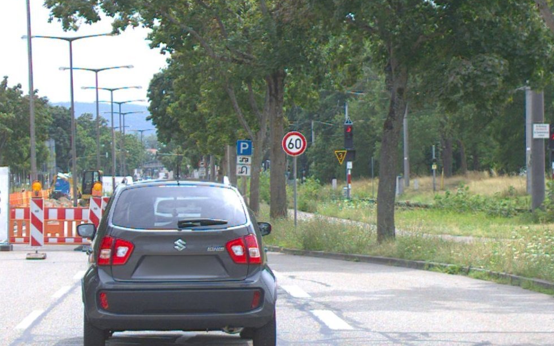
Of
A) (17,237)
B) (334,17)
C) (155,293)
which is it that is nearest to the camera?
(155,293)

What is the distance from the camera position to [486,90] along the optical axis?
38500 millimetres

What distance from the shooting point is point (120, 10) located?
5106 cm

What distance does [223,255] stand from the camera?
614 inches

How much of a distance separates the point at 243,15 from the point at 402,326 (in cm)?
4430

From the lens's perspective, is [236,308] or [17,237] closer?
[236,308]

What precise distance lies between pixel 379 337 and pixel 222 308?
4.13m

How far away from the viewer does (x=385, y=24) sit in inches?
1734

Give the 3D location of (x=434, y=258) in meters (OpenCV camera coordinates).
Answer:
(2.99, 1.62, 36.97)

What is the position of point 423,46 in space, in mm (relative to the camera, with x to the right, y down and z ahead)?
(3101, -2646, 41280)

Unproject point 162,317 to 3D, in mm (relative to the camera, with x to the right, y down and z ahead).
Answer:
(-912, 1152, 15502)

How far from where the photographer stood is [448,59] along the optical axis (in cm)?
4009

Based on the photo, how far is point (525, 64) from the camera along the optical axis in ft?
128

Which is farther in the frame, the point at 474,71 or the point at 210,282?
the point at 474,71

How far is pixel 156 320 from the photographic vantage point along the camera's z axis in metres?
15.6

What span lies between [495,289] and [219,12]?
25.9 meters

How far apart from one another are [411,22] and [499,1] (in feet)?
9.01

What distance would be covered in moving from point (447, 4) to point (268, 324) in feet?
92.6

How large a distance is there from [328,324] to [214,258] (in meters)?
5.89

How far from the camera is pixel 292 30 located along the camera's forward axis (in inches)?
2055

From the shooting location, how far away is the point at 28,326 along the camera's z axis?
20630 mm

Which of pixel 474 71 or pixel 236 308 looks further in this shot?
pixel 474 71

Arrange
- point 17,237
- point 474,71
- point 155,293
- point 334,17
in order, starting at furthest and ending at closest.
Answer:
point 17,237, point 334,17, point 474,71, point 155,293
